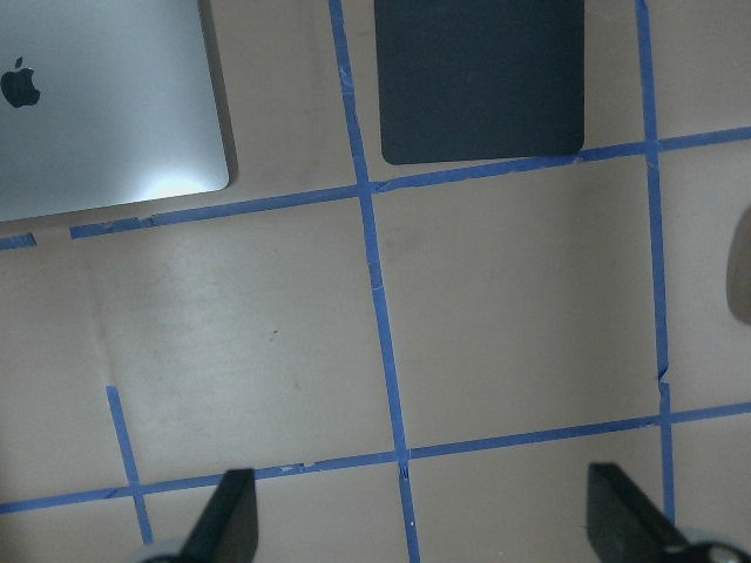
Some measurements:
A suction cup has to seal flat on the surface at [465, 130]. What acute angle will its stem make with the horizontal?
90 deg.
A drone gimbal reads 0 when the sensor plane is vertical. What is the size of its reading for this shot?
80 deg.
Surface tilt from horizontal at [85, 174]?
0 deg.
